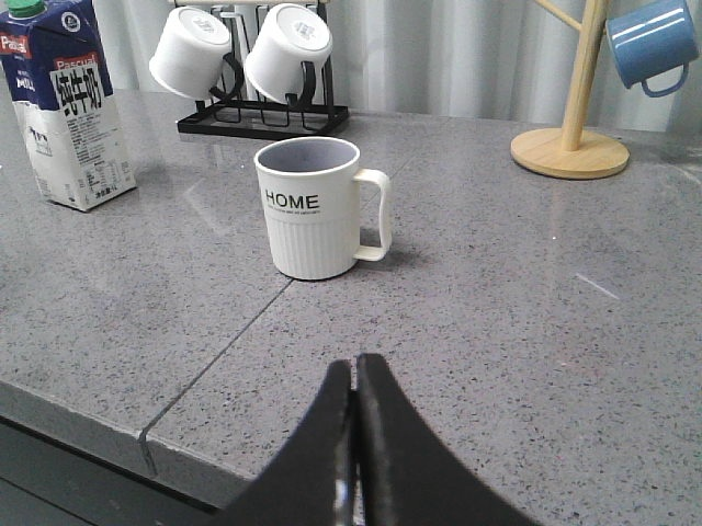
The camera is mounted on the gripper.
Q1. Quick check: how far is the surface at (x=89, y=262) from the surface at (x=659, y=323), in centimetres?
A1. ~46.0 centimetres

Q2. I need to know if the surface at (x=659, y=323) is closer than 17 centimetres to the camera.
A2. No.

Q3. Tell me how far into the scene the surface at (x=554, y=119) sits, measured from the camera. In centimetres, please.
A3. Approximately 75.8 centimetres.

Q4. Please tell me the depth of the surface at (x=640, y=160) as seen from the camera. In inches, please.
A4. Somewhere near 24.5 inches.

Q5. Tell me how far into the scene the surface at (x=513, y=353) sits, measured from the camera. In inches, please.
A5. 14.1 inches, roughly.

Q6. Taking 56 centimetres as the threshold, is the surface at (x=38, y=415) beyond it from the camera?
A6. No.

